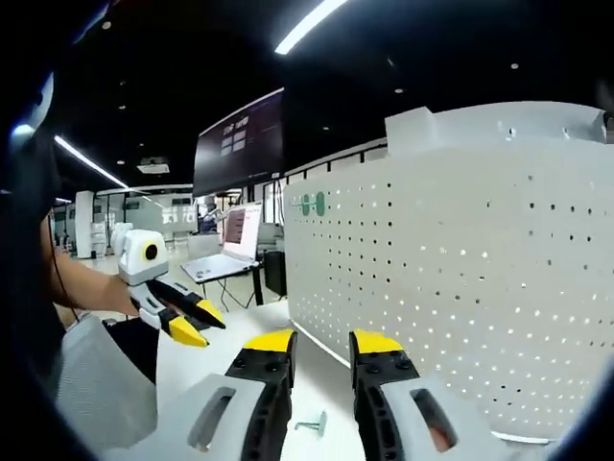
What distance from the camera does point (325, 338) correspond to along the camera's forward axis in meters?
0.401

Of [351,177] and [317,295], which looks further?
[317,295]

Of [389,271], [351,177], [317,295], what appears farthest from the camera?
[317,295]

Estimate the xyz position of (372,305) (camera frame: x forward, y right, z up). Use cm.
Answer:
(28.9, 8.2, -10.6)

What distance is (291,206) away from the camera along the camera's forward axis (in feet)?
1.563

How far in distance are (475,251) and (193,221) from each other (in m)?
5.989

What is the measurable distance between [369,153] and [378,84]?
1.883 metres

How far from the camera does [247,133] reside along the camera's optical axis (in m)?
0.663

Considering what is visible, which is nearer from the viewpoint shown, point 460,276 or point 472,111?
point 460,276

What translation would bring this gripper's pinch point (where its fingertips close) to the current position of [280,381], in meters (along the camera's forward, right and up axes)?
(-0.072, -0.024, 0.006)

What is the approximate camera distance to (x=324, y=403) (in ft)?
0.804

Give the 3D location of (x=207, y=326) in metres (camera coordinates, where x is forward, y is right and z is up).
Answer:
(0.455, -0.302, -0.244)

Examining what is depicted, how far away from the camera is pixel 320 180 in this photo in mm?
372

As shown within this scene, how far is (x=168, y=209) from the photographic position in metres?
4.469

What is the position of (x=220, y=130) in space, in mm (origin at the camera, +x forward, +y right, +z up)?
(754, -449, 485)

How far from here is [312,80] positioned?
6.321 feet

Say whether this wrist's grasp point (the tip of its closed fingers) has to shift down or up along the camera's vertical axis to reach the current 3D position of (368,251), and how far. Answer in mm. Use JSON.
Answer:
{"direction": "up", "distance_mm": 34}

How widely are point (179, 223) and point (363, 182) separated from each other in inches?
233.42

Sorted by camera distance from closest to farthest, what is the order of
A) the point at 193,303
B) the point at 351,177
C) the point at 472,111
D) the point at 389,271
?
the point at 193,303 → the point at 389,271 → the point at 351,177 → the point at 472,111

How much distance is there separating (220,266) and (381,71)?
2.467m

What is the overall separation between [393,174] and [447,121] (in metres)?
2.827

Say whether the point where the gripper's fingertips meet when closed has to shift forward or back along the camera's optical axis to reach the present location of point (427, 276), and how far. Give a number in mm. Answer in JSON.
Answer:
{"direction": "forward", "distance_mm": 86}

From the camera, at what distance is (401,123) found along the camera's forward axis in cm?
253.6

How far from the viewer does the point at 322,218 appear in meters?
0.377

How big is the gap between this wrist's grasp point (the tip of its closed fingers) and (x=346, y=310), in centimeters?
22.7

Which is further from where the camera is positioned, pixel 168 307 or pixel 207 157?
pixel 207 157

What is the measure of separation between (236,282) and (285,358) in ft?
11.674
